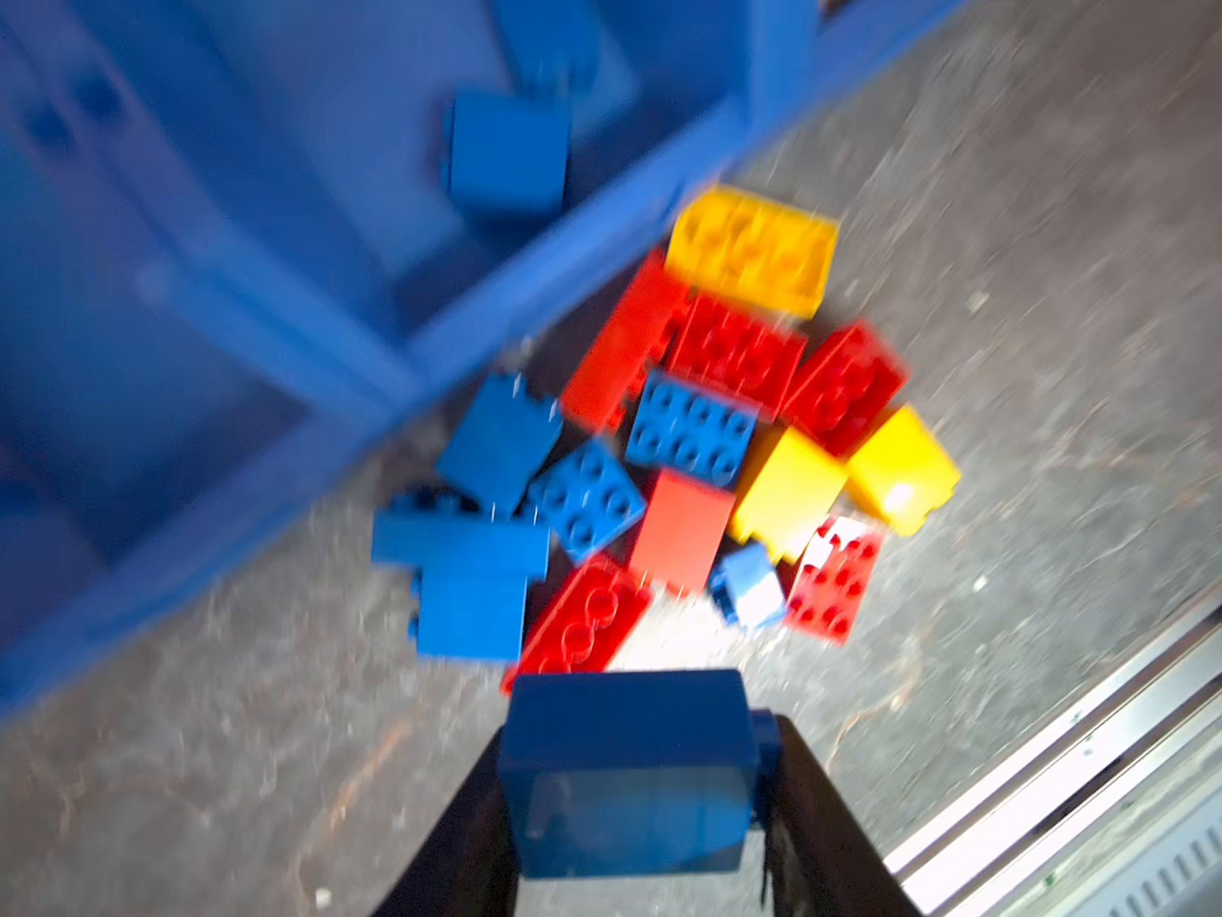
| the blue lego @ [491, 460] measured width | 3 cm |
| the small blue block @ [746, 590] z distance from camera | 20 cm |
